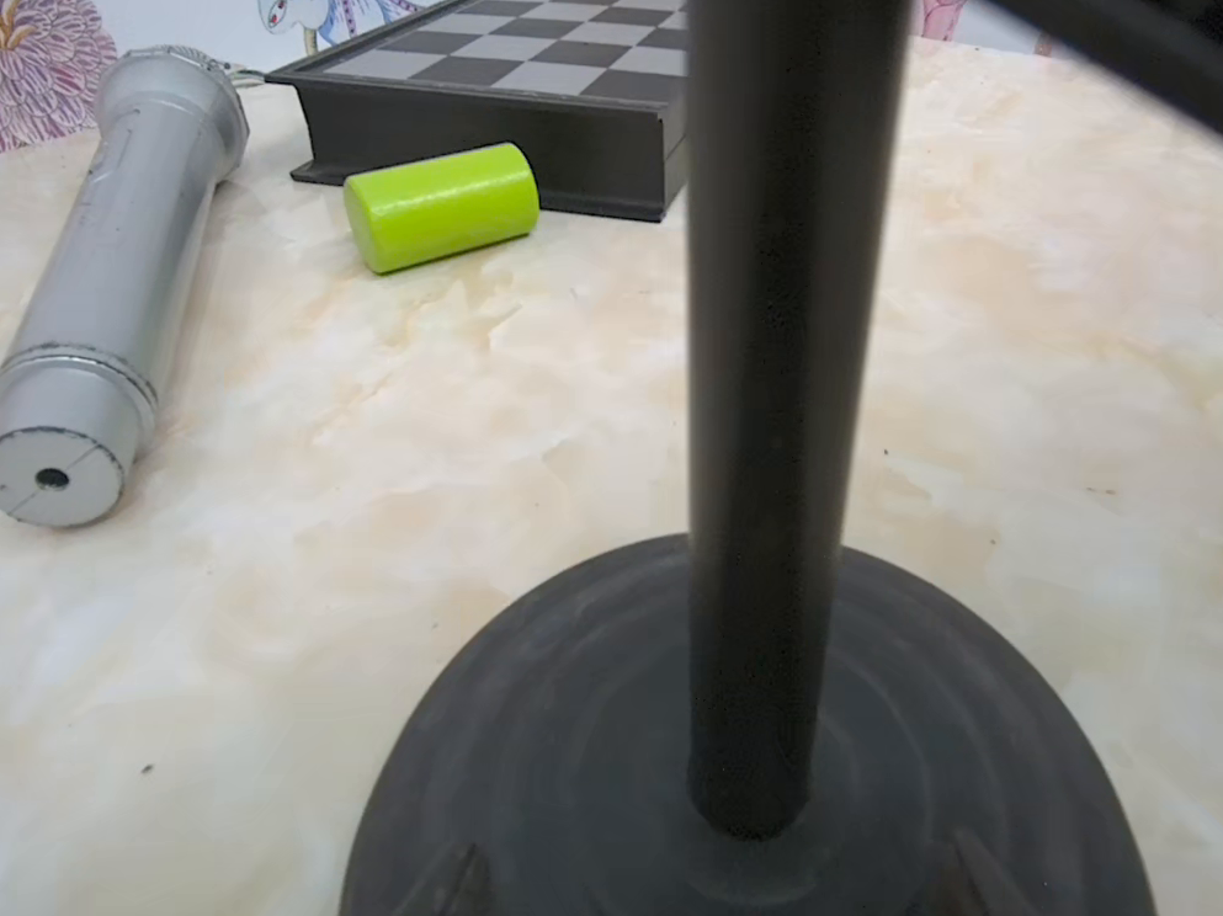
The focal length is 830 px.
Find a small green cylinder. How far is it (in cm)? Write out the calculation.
Position in the image: (426, 209)
Endpoints: (352, 228), (532, 177)
Size in pixels = √((532 - 352)² + (228 - 177)²) = 187 px
Physical size ≈ 6.0 cm
Distance = focal length × physical size / size in pixels = 830 × 6.0 / 187 = 26.6 cm
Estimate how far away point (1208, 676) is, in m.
0.156
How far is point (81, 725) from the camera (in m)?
0.144
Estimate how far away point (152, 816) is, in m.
0.132
